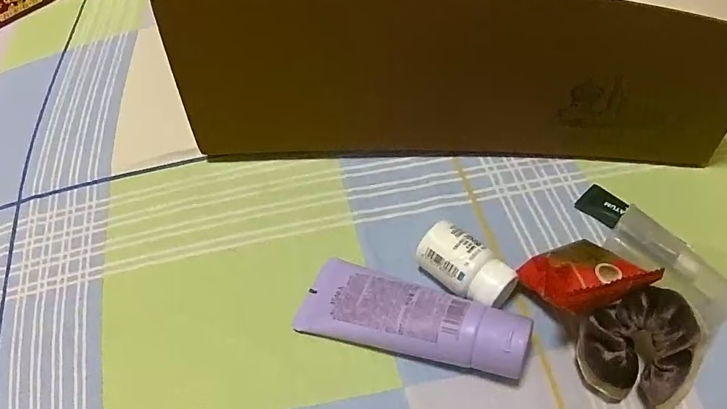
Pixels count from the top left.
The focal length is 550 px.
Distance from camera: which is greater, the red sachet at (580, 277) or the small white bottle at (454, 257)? the small white bottle
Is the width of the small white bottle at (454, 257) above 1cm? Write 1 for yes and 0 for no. 1
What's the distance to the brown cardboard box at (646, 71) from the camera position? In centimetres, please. roughly 26.3cm
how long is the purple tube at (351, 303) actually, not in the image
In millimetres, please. roughly 111mm
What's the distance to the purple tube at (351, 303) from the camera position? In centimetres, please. roughly 26.5cm
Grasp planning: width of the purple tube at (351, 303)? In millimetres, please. roughly 34mm
